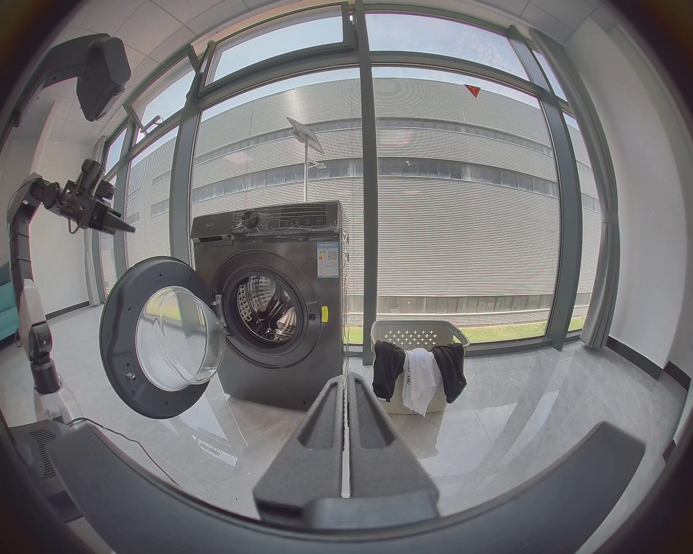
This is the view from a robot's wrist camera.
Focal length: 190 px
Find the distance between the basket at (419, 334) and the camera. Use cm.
approx. 85.3 cm
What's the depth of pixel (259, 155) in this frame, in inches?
approx. 42.8 in
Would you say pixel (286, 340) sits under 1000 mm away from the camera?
yep
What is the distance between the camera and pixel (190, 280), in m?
approx. 0.503 m
